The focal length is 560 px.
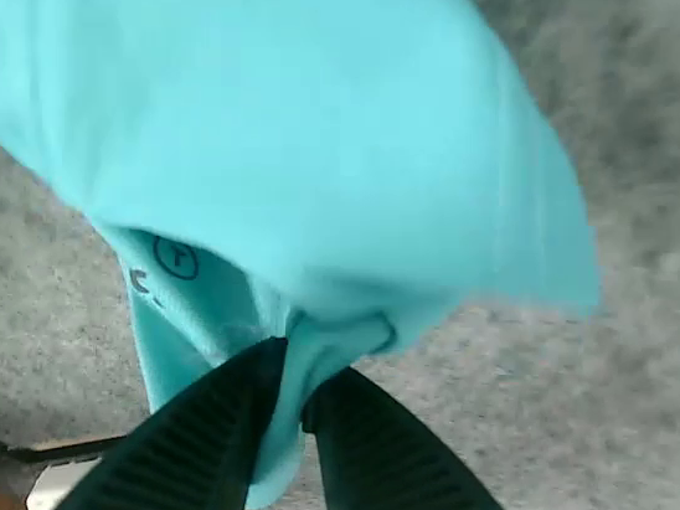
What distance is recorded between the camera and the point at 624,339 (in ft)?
0.622

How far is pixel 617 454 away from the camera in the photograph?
223 mm

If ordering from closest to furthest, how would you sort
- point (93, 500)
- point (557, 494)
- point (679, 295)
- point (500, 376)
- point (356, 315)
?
1. point (93, 500)
2. point (356, 315)
3. point (679, 295)
4. point (500, 376)
5. point (557, 494)

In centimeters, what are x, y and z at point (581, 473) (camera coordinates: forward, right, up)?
(23.1, 10.0, -9.0)

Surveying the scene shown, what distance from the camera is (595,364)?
197mm

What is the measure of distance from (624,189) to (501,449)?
121mm

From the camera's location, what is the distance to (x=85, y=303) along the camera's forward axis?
20.3 cm

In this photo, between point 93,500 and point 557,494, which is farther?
point 557,494

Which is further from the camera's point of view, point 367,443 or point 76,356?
point 76,356

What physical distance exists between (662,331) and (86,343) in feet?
0.678

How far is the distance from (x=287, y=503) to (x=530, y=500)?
0.109 metres

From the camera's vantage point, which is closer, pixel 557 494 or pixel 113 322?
pixel 113 322

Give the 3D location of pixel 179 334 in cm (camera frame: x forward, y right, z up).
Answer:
(14.5, -4.2, -2.1)

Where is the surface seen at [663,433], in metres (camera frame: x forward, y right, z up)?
(0.214, 0.123, -0.068)

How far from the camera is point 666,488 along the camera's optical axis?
0.761ft

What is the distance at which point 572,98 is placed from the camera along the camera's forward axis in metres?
0.146

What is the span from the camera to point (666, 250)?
0.552 ft

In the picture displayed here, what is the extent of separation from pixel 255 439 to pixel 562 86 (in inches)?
4.46

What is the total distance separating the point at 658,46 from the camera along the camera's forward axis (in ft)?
0.448

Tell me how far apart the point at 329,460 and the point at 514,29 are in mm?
108

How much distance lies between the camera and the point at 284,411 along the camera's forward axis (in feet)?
0.386

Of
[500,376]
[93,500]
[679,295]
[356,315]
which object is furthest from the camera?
[500,376]

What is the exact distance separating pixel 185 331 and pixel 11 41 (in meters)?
0.082
